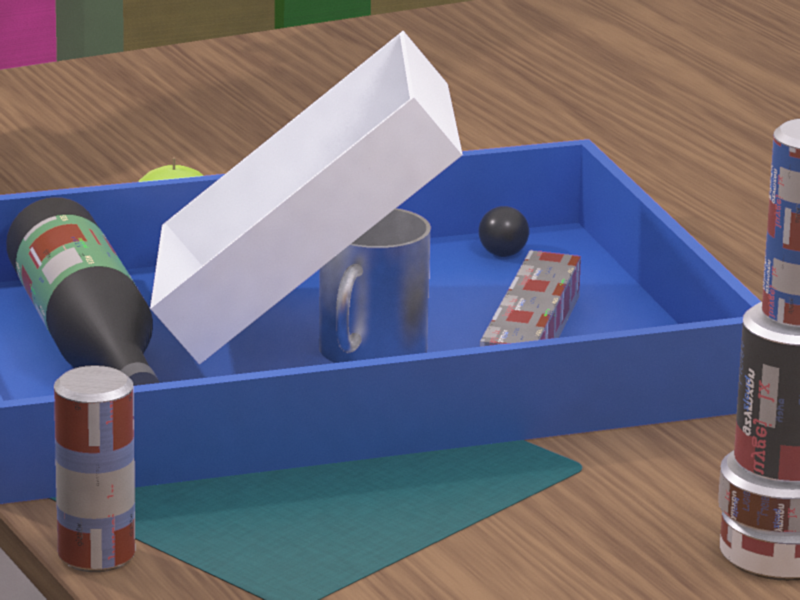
> I want to know how far the box seen at (537, 300) is from the camera. In feet, please. Just the number.
8.5
> The spot at (482, 289) vs the can seen at (95, 468): how much deeper into the scene is the first in feet? Just the number.
1.6
> What's the depth of the bottle seen at (81, 288) in this frame in feet? Just the number.
8.3
